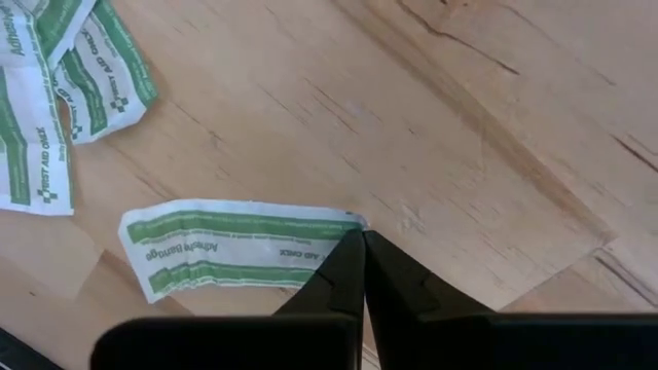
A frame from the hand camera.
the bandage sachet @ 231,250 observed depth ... 11.3 cm
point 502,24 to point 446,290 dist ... 6.3 cm
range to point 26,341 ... 14.0 cm
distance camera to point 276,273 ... 11.5 cm
